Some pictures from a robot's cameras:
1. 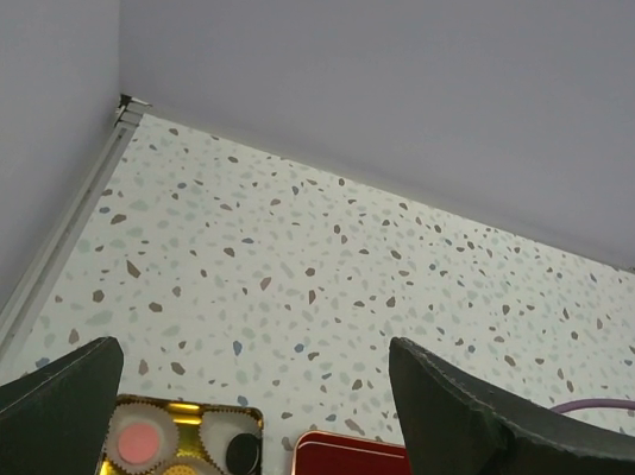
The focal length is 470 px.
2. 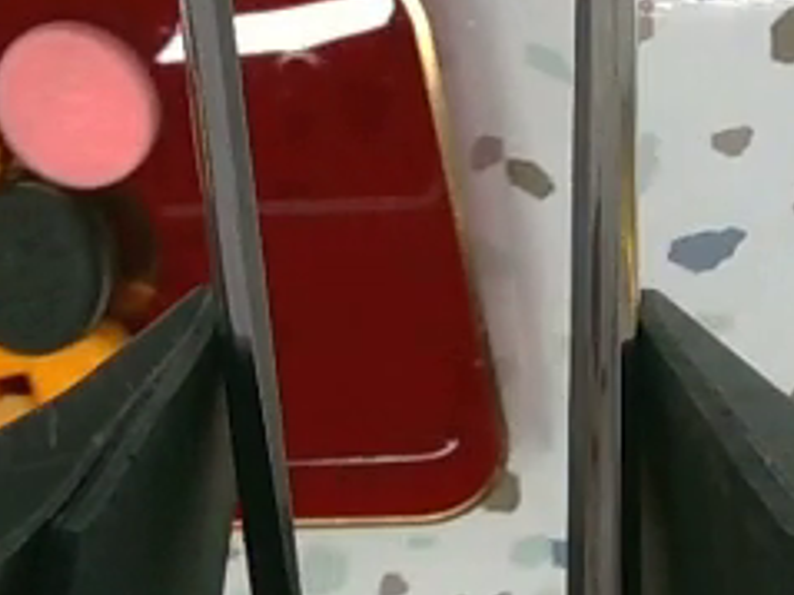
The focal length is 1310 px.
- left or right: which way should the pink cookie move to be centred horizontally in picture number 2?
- right
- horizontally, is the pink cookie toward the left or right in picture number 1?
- left
